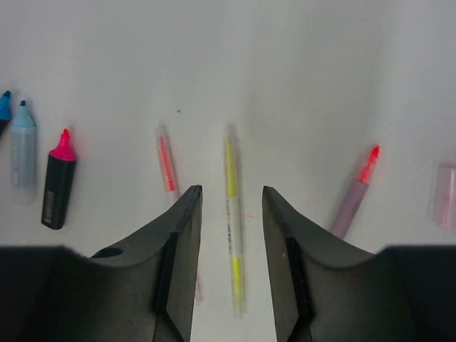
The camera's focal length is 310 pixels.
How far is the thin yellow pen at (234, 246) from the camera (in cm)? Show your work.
Real size ≈ 15.5 cm
Endpoints: (229, 125), (238, 315)
Size in the image = √((238 − 229)² + (315 − 125)²) = 190 px
Depth = focal length × real size ÷ size in the image = 310 × 15.5 ÷ 190 = 25.3 cm
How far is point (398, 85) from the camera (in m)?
0.205
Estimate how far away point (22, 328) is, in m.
0.029
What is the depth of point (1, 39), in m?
0.311
